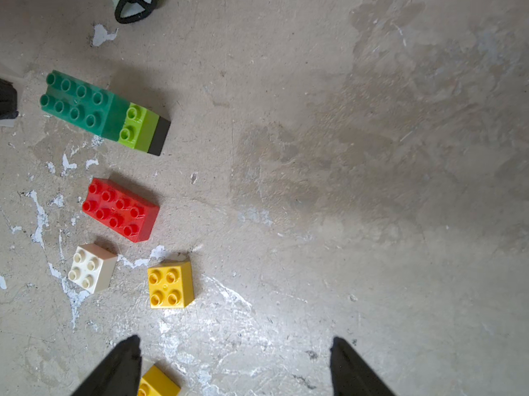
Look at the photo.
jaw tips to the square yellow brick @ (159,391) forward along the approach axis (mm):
77
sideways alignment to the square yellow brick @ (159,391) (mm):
59 to the left
